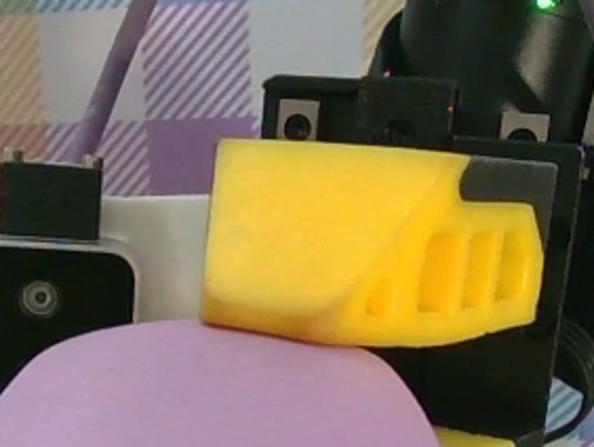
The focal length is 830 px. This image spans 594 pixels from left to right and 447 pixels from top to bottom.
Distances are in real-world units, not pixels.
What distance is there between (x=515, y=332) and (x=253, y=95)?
0.54 meters

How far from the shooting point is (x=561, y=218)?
0.15 m

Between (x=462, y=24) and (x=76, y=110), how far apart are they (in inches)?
20.45

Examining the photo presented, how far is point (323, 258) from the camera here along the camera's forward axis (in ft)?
0.31

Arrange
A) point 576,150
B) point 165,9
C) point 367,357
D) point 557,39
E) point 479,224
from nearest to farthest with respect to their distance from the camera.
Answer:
point 367,357 < point 479,224 < point 576,150 < point 557,39 < point 165,9

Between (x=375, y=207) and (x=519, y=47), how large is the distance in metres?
0.14

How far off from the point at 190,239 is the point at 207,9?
513mm

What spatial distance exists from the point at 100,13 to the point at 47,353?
2.098 ft

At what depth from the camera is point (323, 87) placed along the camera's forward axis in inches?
6.90

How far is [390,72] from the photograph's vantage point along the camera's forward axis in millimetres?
248

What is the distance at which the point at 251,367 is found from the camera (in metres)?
0.08

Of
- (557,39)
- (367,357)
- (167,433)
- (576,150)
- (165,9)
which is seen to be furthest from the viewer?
(165,9)

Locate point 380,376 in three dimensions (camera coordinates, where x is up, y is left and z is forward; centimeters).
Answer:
(-1.5, -0.8, 8.2)

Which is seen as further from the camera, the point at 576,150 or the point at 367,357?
the point at 576,150

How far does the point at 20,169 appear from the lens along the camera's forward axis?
0.588 feet

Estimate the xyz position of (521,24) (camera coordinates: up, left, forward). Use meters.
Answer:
(0.050, -0.057, 0.223)

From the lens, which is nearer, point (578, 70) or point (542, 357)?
point (542, 357)

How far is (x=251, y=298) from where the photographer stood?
0.297 feet

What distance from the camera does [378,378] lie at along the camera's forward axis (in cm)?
8.1

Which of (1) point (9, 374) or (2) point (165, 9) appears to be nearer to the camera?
(1) point (9, 374)

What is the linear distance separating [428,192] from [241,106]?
1.922 feet

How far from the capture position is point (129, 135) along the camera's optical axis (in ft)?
2.27

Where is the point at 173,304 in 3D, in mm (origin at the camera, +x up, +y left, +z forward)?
(-18, 28, 185)
